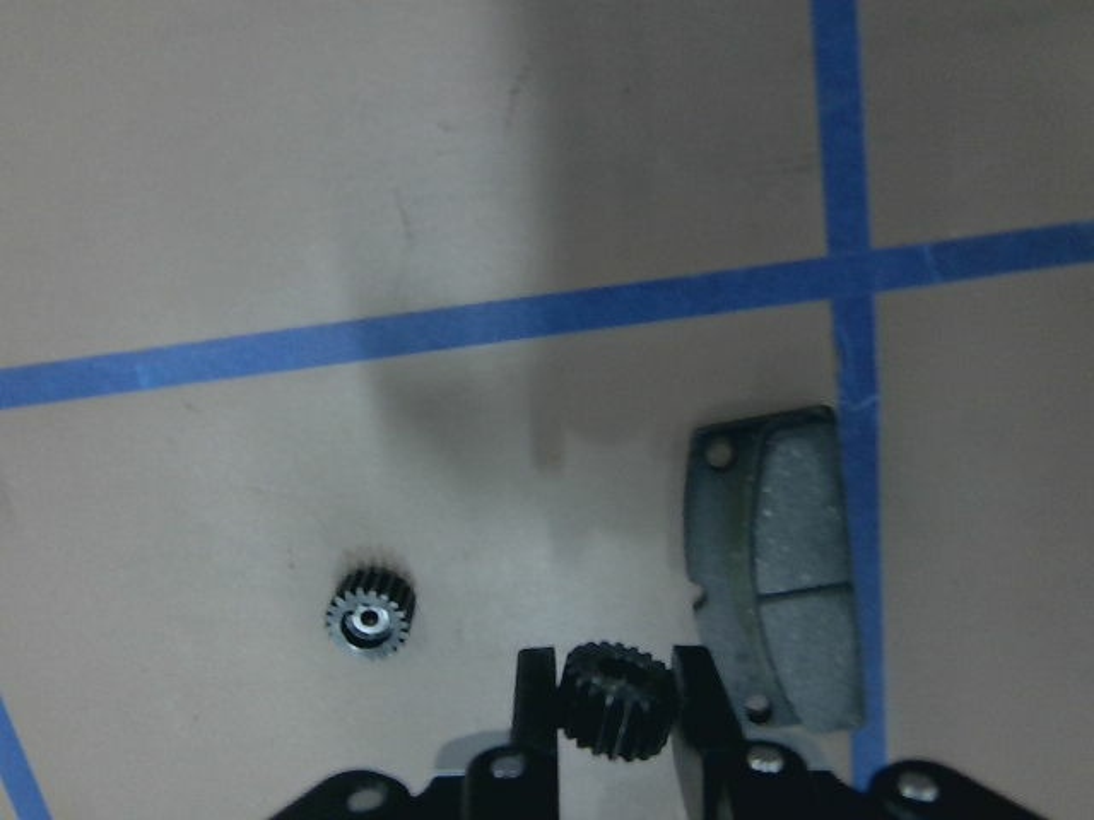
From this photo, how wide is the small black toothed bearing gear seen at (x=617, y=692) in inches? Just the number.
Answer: 0.8
